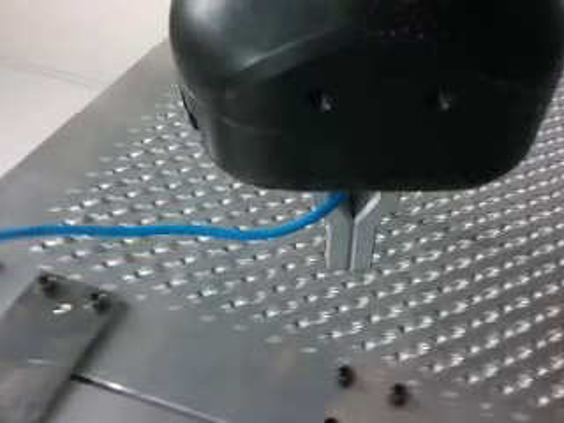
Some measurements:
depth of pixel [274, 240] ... 14.1 inches.
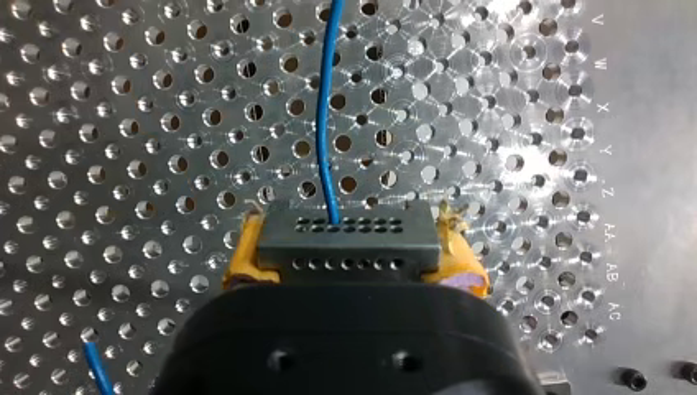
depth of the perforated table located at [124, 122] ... 9.4 inches.
